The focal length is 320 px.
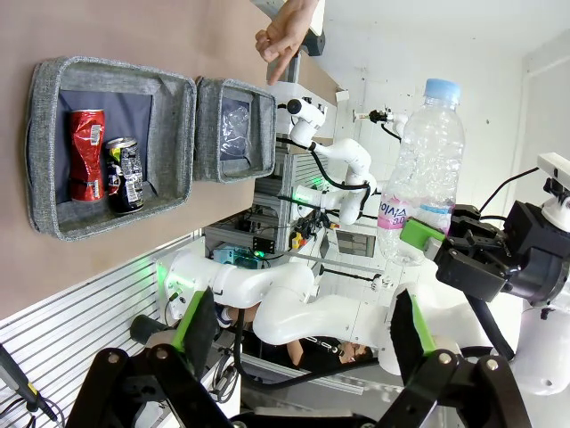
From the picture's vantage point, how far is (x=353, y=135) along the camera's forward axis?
348.8cm

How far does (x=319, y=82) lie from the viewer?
2122 millimetres

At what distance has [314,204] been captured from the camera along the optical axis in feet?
6.523

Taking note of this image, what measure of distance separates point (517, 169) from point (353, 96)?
2004mm

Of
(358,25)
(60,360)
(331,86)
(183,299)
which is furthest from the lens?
(358,25)

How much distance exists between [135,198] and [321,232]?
2.249m

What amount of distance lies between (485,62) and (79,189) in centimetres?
372.1

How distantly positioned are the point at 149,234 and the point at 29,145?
31.7cm

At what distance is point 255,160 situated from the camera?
895mm

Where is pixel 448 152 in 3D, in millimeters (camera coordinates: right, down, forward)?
(127, -52, 234)

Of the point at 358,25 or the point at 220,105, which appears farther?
the point at 358,25

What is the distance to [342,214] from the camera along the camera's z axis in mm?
1807

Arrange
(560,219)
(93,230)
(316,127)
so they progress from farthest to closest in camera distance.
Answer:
(316,127)
(93,230)
(560,219)

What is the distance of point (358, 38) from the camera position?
124.49 inches

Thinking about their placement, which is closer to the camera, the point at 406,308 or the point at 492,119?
the point at 406,308

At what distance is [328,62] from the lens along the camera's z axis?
3372 millimetres

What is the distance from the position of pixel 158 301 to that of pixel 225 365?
1.421 ft

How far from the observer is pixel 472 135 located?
3025 millimetres

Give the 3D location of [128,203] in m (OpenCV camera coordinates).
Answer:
(-0.246, -0.022, 0.455)

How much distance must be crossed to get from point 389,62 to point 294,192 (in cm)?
219.8

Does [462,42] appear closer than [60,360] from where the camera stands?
No

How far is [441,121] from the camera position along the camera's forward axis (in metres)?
0.232

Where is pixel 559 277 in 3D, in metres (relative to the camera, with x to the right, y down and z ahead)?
(0.259, 0.057, 0.228)
